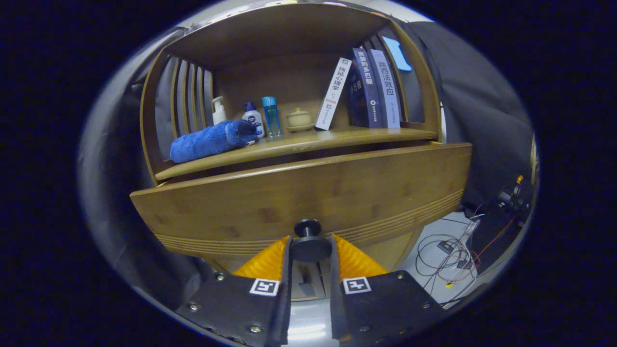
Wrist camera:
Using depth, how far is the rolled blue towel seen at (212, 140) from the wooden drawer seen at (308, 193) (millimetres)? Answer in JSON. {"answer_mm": 214}
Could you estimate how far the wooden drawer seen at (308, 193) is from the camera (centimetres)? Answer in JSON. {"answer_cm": 15.0}
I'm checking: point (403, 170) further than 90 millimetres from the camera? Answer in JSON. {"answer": true}
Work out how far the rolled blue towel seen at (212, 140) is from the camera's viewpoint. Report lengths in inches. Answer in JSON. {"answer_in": 9.1}
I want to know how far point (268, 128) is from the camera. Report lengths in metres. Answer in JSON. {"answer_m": 0.450}
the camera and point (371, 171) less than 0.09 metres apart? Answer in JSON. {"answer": false}
